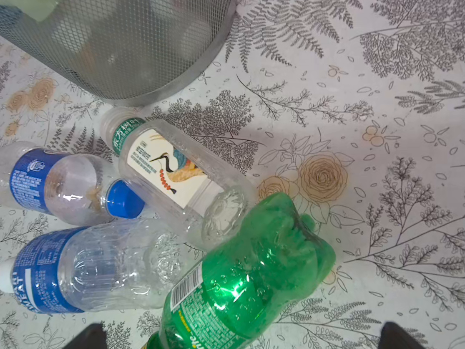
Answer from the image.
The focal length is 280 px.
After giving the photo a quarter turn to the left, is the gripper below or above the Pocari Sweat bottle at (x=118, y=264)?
above
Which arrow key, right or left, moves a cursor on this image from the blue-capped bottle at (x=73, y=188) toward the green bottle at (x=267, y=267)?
right
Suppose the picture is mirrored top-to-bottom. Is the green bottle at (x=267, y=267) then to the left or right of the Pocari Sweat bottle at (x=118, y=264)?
right
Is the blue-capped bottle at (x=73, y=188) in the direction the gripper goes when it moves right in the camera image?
no
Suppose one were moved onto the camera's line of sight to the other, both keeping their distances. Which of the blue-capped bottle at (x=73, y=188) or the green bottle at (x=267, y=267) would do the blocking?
the green bottle
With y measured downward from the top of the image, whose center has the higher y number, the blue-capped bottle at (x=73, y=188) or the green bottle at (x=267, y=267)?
the green bottle
